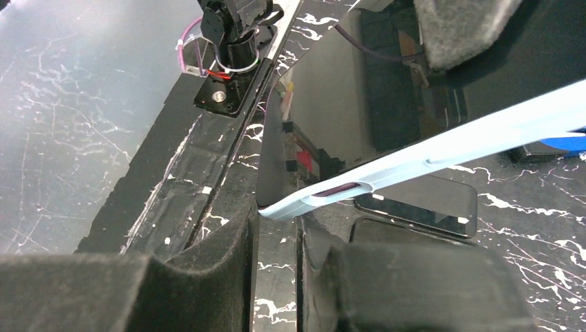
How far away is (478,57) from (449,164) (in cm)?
2.4

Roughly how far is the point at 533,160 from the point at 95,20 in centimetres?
72.8

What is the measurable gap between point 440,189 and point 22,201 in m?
0.521

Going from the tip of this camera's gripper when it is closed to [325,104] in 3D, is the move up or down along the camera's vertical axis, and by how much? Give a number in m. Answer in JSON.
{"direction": "up", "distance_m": 0.040}

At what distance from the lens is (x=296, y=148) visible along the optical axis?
0.112m

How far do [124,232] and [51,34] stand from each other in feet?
1.312

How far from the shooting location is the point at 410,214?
362 mm

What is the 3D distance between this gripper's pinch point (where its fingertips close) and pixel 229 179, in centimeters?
24.8

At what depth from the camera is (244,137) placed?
414 mm

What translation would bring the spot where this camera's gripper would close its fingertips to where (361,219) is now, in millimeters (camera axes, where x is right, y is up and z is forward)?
(89, -43, 213)

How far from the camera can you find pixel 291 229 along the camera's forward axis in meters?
0.356

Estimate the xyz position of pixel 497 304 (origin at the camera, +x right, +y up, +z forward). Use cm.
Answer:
(2.1, -1.4, 3.0)

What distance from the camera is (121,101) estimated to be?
439 millimetres

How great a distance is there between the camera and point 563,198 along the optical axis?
0.382m

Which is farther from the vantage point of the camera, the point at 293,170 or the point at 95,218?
the point at 95,218

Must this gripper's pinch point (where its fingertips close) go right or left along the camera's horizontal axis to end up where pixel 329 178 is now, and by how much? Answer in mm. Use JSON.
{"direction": "right", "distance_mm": 19}

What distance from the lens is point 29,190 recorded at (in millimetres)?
373

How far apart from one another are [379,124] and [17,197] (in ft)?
1.536

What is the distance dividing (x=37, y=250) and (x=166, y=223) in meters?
0.144

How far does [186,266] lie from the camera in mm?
65

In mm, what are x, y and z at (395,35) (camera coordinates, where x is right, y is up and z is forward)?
(29, 38, 85)

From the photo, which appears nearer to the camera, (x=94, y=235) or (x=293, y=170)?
(x=293, y=170)

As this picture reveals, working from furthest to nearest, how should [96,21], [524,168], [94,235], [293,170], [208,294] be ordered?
[96,21] > [524,168] > [94,235] > [293,170] > [208,294]

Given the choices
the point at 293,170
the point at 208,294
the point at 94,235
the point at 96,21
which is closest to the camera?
the point at 208,294

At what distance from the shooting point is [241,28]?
0.367 meters

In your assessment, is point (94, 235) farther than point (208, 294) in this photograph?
Yes

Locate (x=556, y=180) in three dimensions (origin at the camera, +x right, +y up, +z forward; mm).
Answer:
(349, -16, 393)
